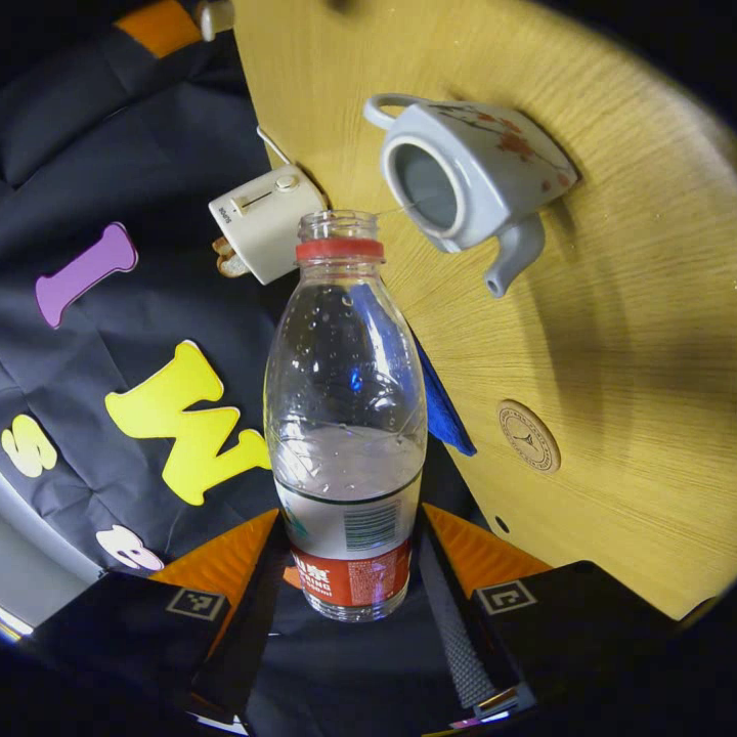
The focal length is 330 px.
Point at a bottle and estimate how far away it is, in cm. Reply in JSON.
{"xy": [346, 409], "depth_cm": 9.5}
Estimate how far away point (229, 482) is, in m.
0.63
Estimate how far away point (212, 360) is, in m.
0.56
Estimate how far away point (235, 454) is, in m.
0.60
